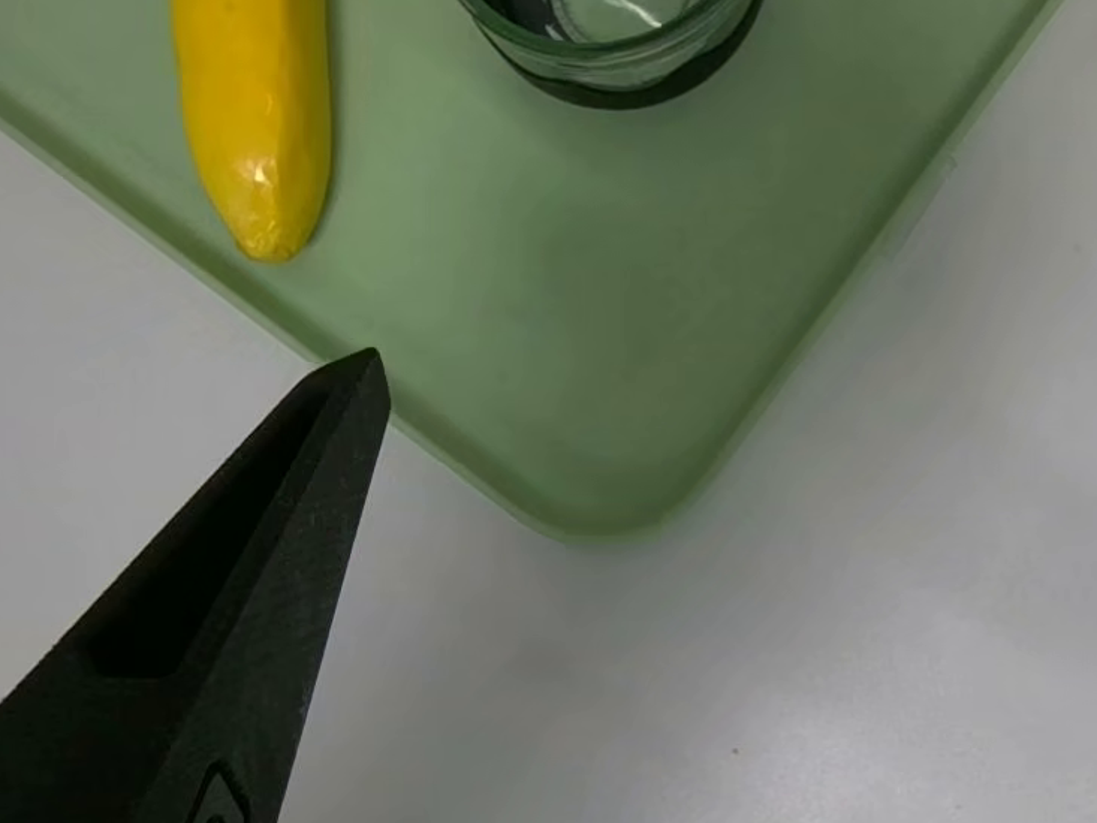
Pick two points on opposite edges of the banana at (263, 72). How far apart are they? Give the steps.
Real size ≈ 3.6 cm
Opposite edges: (177, 74), (330, 71)
Size in pixels = √((330 - 177)² + (74 - 71)²) = 153 px
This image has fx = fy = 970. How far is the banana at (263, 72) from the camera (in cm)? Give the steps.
Distance = focal length · real size / size in pixels = 970 · 3.6 / 153 = 22.8 cm
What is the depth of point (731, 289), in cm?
25.9
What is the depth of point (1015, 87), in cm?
25.4
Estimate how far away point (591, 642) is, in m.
0.262
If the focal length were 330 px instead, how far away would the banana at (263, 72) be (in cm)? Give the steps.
Distance = focal length · real size / size in pixels = 330 · 3.6 / 153 = 7.8 cm
